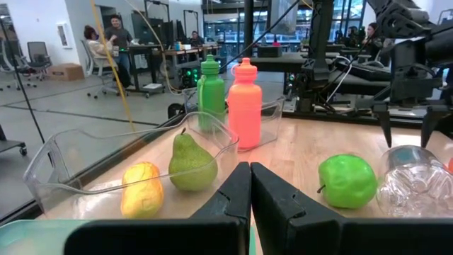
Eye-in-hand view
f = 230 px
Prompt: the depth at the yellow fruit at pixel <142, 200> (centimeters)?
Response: 29.7 cm

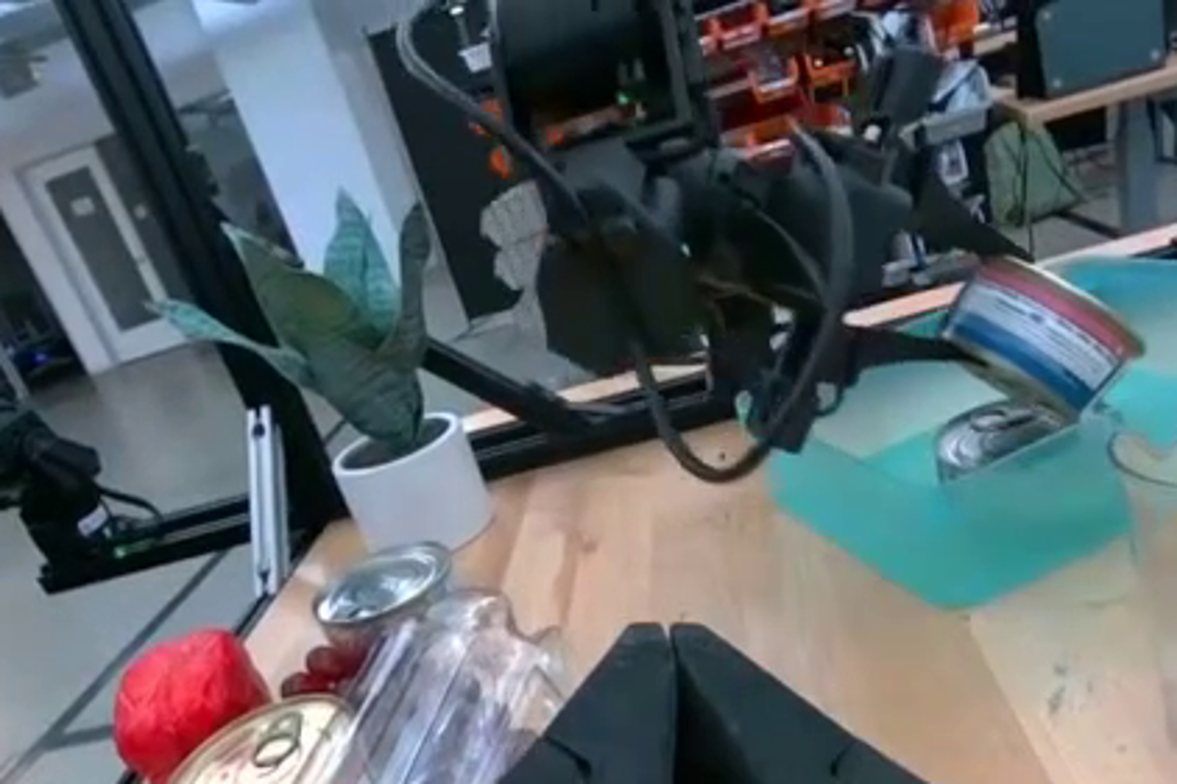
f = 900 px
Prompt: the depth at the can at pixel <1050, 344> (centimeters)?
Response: 39.5 cm

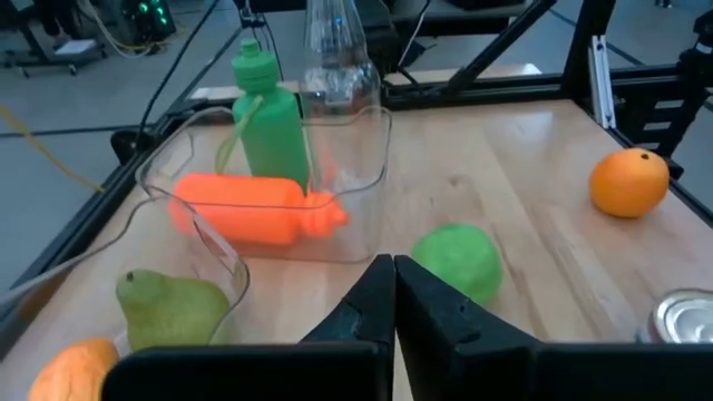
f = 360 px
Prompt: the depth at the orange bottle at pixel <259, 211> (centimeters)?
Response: 36.6 cm

